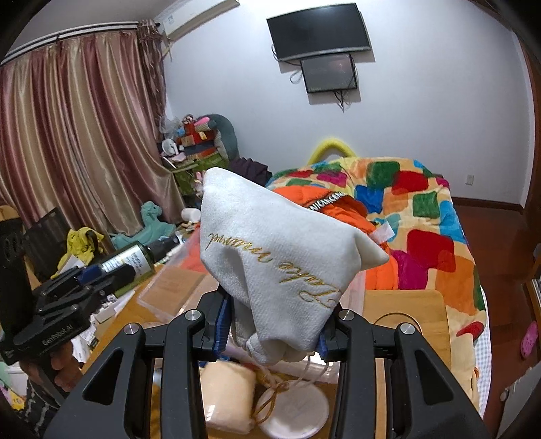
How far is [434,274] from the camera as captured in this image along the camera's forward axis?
1.176 feet

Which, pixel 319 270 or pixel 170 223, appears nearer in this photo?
pixel 319 270

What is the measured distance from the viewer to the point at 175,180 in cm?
182.7

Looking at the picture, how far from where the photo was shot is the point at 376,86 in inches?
44.98

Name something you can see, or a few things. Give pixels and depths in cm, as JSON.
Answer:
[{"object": "white pouch", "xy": [281, 257], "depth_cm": 7.5}]

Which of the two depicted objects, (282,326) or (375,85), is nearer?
(282,326)

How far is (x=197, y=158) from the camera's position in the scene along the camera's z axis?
1.679 m

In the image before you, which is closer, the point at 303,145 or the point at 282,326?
the point at 282,326

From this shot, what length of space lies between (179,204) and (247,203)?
202.5 centimetres

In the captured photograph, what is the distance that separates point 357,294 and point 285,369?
4.14 inches

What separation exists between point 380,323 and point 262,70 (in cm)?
186.0

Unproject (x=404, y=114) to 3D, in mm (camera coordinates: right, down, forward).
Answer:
(1050, -831, 1166)

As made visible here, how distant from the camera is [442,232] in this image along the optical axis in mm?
447

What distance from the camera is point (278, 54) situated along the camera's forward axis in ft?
4.044

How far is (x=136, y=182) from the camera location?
1.667 meters

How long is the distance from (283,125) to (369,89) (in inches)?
30.99

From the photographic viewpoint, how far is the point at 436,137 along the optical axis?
1.128 metres

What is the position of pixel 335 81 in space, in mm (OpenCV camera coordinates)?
(502, -1041, 1206)
